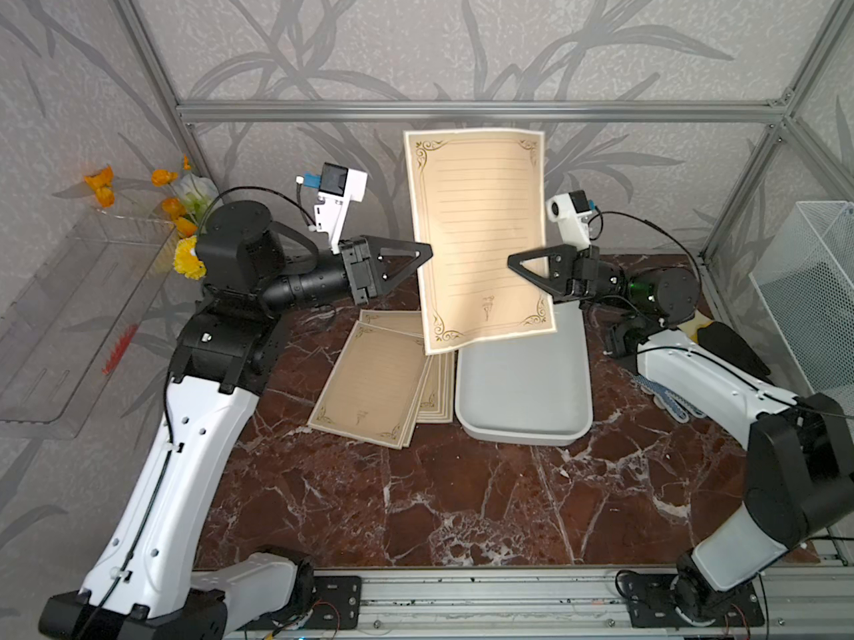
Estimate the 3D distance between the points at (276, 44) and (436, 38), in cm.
28.8
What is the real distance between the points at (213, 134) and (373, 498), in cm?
79.1
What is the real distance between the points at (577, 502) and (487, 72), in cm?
80.0
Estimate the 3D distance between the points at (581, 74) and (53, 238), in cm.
90.9
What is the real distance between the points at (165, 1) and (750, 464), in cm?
107.7
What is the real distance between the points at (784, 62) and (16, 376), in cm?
132.3
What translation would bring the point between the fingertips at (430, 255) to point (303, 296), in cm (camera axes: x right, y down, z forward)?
-12.8, 4.6, -5.1
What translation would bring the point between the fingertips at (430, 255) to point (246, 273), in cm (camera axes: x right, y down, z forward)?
-16.0, 2.5, -11.3
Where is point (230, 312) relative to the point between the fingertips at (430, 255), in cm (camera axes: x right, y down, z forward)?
-19.2, 6.2, -7.3
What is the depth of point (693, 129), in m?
1.02
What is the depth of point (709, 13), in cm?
85.1
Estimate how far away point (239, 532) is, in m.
0.82
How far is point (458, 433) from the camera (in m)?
0.93
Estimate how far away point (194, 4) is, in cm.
82.7
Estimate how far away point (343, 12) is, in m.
0.85
